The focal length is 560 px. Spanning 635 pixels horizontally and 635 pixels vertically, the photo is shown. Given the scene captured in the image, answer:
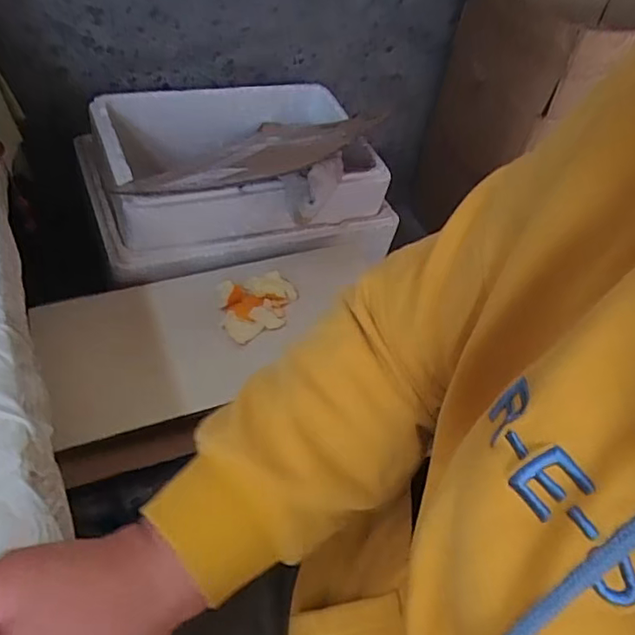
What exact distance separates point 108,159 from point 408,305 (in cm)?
65.5

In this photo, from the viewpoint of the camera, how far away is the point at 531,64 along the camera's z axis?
1136mm

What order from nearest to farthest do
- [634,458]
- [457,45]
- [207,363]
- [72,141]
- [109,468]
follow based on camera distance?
[634,458]
[109,468]
[207,363]
[72,141]
[457,45]

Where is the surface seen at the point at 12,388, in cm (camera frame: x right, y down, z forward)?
(-22.4, 5.2, 40.9)

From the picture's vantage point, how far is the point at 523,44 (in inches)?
43.09

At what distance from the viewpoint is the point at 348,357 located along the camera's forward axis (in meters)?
0.33

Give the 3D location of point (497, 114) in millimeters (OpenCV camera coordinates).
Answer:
(395, -444, 1224)

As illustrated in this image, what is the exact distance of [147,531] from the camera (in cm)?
29.5

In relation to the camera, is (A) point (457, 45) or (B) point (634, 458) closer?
(B) point (634, 458)

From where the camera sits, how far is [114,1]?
81.4 cm

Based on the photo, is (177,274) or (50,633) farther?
(177,274)

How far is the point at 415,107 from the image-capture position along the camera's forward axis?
1.18 metres

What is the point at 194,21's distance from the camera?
88.8 cm

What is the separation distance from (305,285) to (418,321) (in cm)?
53.1

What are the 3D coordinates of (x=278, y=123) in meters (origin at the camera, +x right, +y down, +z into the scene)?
(-0.071, -0.358, 1.032)

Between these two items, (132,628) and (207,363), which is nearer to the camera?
(132,628)

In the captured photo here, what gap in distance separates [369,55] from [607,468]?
41.22 inches

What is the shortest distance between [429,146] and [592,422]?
3.872 feet

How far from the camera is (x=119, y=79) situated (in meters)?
0.88

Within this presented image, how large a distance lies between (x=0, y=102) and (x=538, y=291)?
2.800ft

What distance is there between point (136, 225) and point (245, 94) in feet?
1.09

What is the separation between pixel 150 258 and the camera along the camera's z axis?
805mm

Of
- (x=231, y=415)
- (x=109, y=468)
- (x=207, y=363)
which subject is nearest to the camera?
(x=231, y=415)
